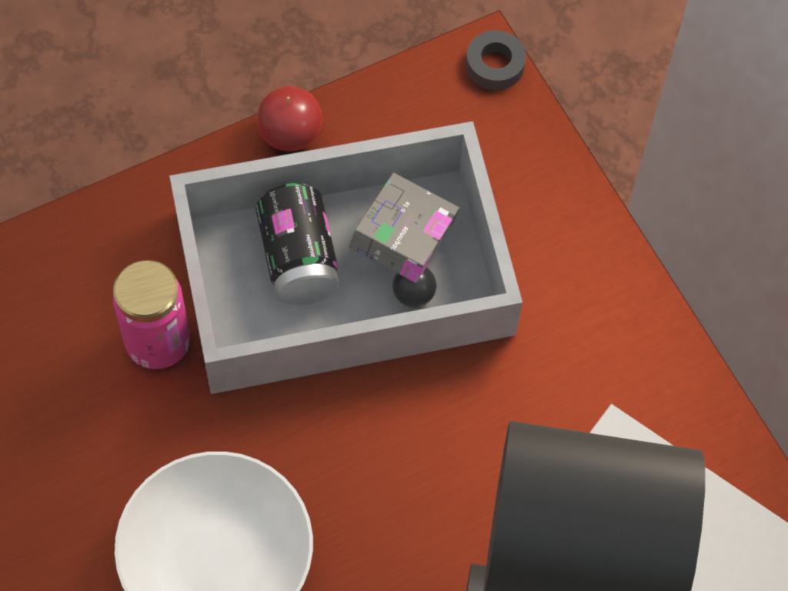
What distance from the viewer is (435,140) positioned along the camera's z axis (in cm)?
178.6

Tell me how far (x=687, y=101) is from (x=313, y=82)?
0.685m

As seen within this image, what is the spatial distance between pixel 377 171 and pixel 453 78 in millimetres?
155

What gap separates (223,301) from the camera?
178.4 cm

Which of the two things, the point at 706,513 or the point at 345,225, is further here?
the point at 345,225

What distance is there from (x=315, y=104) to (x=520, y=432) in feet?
3.042

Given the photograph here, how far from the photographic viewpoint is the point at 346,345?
5.613 ft

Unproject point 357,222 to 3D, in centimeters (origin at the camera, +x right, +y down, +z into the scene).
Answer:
(-3.6, -7.2, 182.4)

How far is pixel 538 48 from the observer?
9.167 feet

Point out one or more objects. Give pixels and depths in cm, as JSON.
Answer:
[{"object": "jar", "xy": [298, 244], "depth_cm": 173.8}, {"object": "box", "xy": [404, 227], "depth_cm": 174.6}]

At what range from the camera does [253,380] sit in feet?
5.703

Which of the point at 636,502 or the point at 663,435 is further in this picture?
the point at 663,435

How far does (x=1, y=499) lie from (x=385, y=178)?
0.489 meters

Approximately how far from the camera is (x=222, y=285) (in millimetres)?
1791

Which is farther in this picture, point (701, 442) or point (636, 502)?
point (701, 442)

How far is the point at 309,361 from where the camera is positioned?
1726 millimetres

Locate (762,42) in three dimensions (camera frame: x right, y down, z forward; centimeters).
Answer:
(40.9, -28.0, 203.1)

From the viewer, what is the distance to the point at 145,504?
1.667 meters
